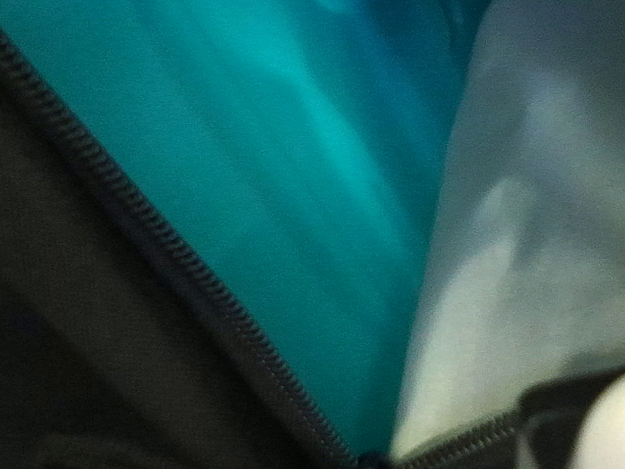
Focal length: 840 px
From the lens, the point at 580,459 is about 74 mm away.
The vector from the point at 580,459 to the point at 120,1 has a length of 183 mm.
Of the point at 120,1 and the point at 353,139, the more remote from the camera is the point at 353,139.
The scene depth at the point at 311,279 is 261 mm.
The point at 350,101 sits 273 mm from the camera.
In this image, the depth of the point at 142,30 is roughly 227 mm.
The range from the camera to the point at 85,101 is 218 mm.
The distance of the point at 311,279 from the point at 353,139 is about 48 mm.
